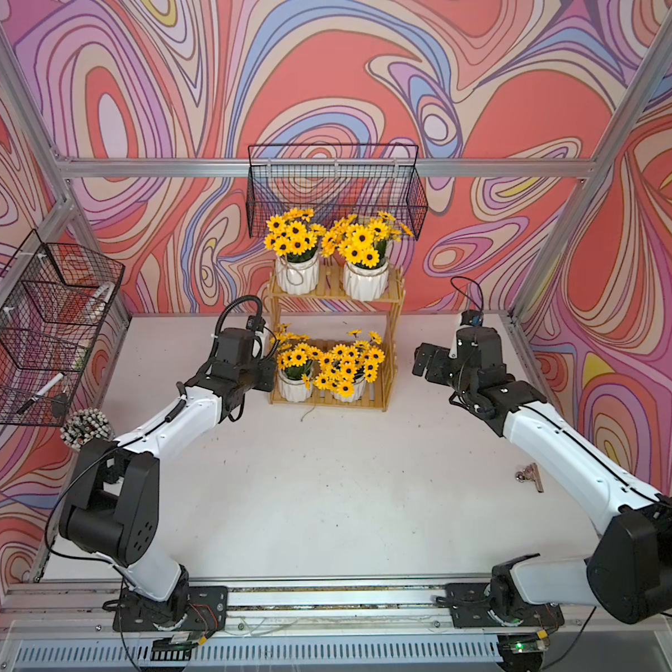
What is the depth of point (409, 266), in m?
1.159
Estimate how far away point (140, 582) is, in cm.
56.3
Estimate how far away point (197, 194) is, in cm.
98.3
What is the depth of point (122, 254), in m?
1.099
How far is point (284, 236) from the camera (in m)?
0.780
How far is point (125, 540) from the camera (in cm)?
44.8
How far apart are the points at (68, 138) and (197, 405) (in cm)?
69.3
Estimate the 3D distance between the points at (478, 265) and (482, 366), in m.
0.629
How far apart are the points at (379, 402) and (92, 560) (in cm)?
69.1
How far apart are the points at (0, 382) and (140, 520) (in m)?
0.453
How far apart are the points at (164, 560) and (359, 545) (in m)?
0.389
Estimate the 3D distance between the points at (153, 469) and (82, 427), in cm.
40.6
